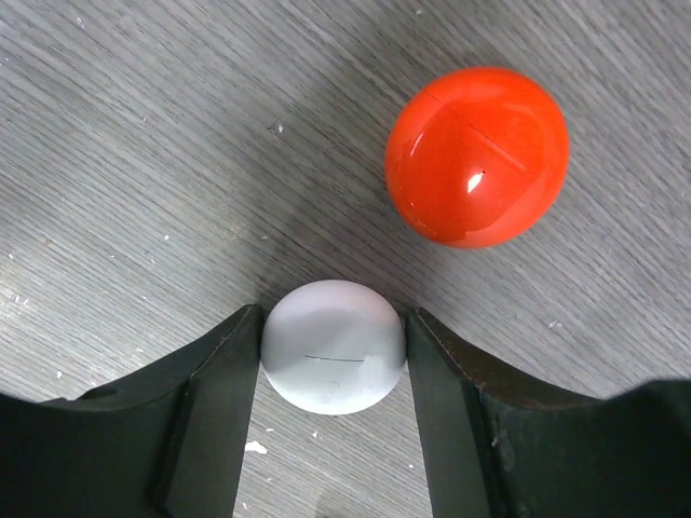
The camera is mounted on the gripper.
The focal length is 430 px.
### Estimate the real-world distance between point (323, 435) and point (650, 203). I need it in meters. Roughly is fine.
0.15

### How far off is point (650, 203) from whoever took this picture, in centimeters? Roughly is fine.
13

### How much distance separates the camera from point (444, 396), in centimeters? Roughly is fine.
10

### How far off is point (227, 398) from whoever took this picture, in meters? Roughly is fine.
0.11

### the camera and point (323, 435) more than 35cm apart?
No

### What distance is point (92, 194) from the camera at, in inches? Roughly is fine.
5

